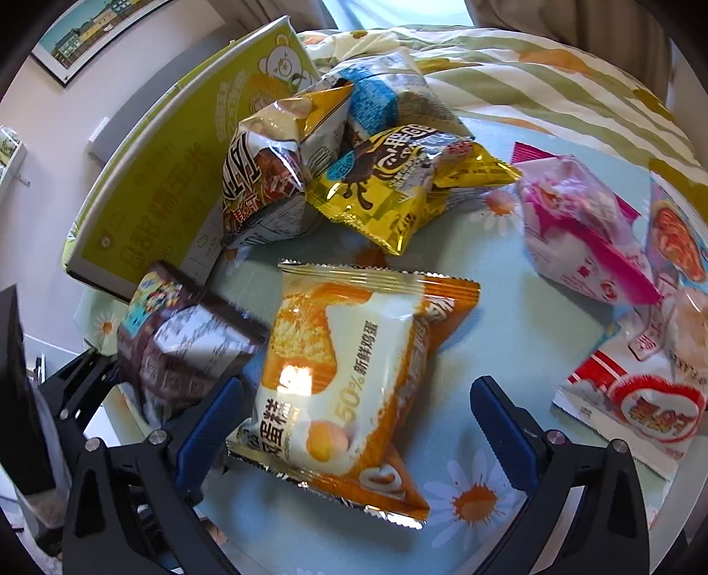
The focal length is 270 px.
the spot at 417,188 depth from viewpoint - 111 millimeters
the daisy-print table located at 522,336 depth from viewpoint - 115 millimeters
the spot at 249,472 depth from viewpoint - 139 millimeters
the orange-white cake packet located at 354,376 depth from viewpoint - 91 millimeters
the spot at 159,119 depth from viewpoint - 106 millimeters
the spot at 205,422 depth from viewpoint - 71 millimeters
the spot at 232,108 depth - 149 millimeters
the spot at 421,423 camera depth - 120 millimeters
